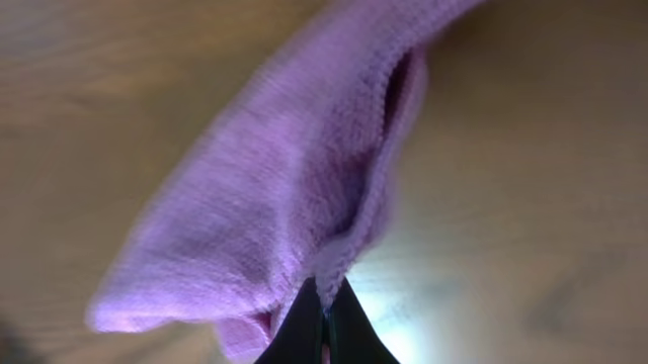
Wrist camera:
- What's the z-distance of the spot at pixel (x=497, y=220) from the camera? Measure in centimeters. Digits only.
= 19.1
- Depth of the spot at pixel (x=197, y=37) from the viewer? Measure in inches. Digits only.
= 8.6
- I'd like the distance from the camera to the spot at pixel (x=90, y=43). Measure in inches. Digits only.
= 9.4
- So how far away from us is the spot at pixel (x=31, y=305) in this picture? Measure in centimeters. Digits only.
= 28.5
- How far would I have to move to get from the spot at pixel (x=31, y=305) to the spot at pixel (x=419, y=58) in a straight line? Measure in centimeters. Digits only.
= 37.2
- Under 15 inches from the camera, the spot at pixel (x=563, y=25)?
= Yes.
